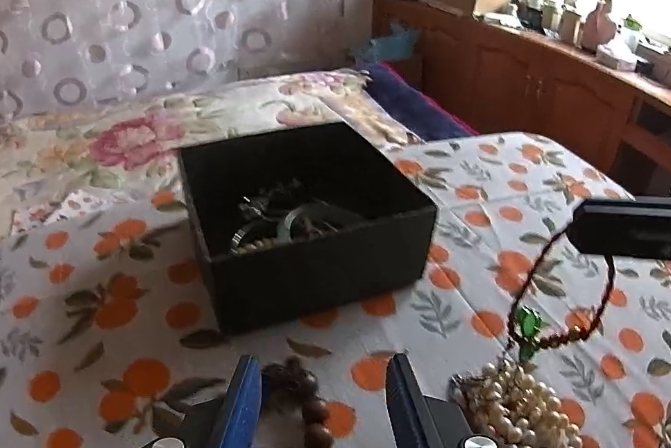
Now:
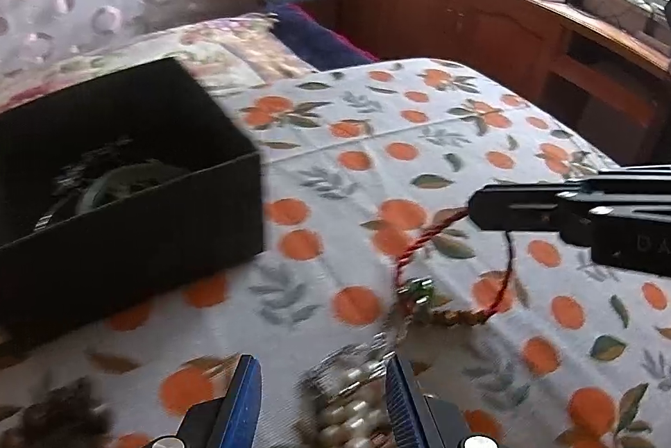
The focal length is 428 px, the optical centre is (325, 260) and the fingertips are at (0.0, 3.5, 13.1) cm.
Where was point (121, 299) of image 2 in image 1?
[312, 304]
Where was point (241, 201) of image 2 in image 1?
[420, 243]
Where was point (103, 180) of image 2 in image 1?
[296, 213]
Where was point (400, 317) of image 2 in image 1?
[516, 334]
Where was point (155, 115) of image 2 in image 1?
[324, 166]
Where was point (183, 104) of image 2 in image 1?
[353, 159]
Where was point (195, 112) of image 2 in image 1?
[364, 168]
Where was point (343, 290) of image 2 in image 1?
[477, 313]
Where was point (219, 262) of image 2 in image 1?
[390, 285]
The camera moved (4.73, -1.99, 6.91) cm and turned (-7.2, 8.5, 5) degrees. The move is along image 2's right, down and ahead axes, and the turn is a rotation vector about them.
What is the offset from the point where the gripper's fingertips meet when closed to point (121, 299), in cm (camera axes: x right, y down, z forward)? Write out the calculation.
Same point in image 1: (312, 304)
Lens distortion: too large to triangulate
Estimated depth: about 16.5 cm
Right of the camera: about -8.5 cm
Down from the camera: about 1.6 cm
From the fingertips = (right, down, depth) - fingertips = (-8.5, 1.6, 16.5) - (0.0, 3.5, 13.1) = (-8.5, -1.9, 3.4) cm
Between the fingers? no
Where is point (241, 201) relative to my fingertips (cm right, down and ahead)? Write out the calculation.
Same point in image 1: (420, 243)
Lens distortion: small
Without the rotation = (420, 243) rotated by (7.2, -8.5, -5) degrees = (352, 184)
Shift in x = 352 - 241 = 111 px
Pixels from centre = 352 - 325 = 27 px
Depth = (focal length * move right - pixels from centre * move ahead) / shift = (428 * 4.73 - 27 * 6.91) / 111 = (2024.44 - 186.57) / 111 = 1837.87 / 111 = 16.6 cm
Right of the camera = (x - centre x) * depth / focal length = (241 - 325) * 16.6 / 428 = -3.3 cm
Down from the camera = (y - centre y) * depth / focal length = (201 - 260) * 16.6 / 428 = -2.3 cm
From the fingertips = (right, down, depth) - fingertips = (-3.3, -2.3, 16.6) - (0.0, 3.5, 13.1) = (-3.3, -5.8, 3.5) cm
Between the fingers? no
